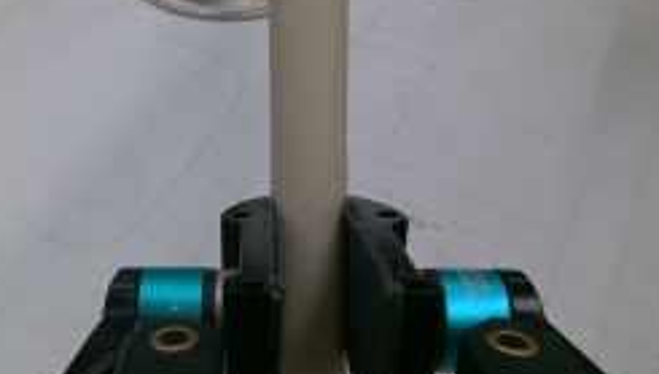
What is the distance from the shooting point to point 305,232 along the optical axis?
0.297 ft

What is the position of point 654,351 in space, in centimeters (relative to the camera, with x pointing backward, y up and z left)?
(-25.4, -6.8, -13.2)

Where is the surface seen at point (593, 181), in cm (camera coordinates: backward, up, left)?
(-30.8, 0.2, -12.9)

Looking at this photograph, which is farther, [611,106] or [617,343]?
[611,106]

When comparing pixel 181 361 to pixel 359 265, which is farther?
pixel 359 265

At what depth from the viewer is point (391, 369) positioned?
2.89 inches

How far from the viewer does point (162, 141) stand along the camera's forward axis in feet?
0.975

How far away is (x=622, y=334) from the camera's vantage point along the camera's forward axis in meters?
0.257

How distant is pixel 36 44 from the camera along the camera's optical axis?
13.19 inches

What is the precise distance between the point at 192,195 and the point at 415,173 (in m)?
0.111

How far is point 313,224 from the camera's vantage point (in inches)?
3.57

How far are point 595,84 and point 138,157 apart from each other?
258mm

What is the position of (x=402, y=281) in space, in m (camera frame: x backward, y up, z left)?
(-0.074, -0.012, -0.009)

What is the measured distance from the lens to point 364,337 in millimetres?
84

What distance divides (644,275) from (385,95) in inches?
5.98

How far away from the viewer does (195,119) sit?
309 millimetres

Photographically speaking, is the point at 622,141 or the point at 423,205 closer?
the point at 423,205

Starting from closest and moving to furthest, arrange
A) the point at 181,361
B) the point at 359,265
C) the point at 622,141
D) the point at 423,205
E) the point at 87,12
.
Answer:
the point at 181,361
the point at 359,265
the point at 423,205
the point at 622,141
the point at 87,12

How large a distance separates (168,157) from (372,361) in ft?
0.761

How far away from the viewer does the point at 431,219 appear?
284mm

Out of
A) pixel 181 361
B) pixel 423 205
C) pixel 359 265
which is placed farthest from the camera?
pixel 423 205

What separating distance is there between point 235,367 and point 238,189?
21.4cm
